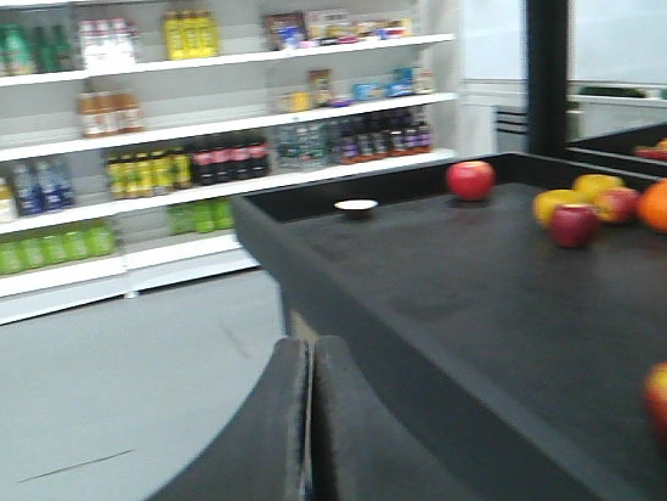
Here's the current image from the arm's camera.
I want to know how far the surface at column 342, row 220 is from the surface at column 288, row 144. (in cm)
205.9 cm
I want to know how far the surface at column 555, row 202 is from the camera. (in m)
1.091 m
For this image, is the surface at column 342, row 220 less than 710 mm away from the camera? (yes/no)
no
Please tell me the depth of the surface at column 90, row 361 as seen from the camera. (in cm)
226.3 cm
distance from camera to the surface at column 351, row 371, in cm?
10.2 cm
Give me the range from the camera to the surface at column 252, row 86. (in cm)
321.4 cm
